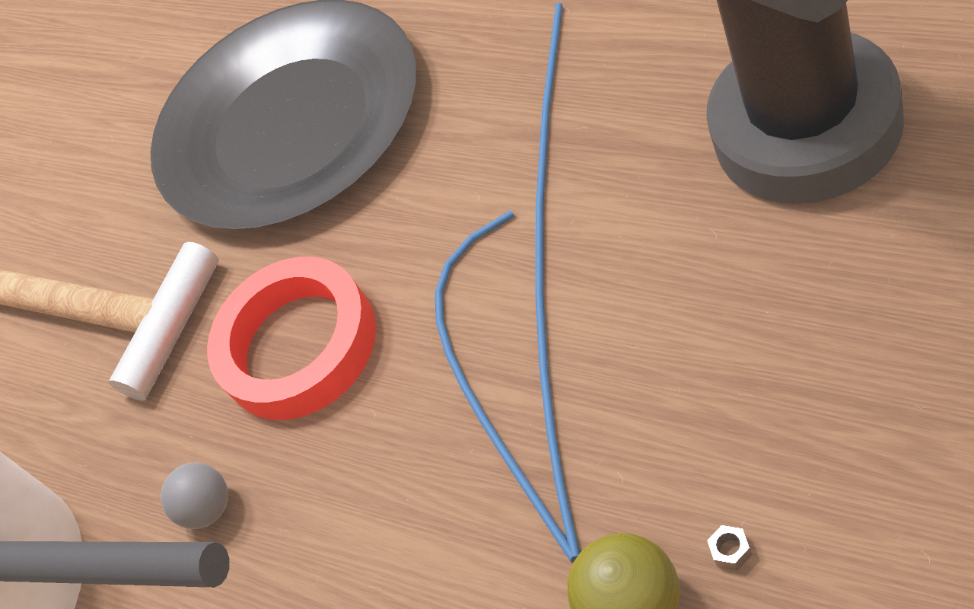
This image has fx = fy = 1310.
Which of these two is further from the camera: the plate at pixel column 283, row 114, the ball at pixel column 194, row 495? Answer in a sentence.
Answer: That's the plate.
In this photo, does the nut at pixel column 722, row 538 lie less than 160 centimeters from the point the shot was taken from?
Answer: Yes
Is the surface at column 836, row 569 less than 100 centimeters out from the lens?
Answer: Yes
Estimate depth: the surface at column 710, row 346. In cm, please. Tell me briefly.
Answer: Looks like 75.3 centimeters.
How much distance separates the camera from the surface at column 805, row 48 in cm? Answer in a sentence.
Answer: Its depth is about 70.5 centimeters.
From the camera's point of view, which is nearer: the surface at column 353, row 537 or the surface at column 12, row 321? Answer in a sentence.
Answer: The surface at column 353, row 537 is closest.
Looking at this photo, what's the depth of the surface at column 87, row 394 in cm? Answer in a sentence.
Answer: The surface at column 87, row 394 sits about 89.1 centimeters away.
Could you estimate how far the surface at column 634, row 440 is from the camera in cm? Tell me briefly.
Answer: Looks like 73.7 centimeters.
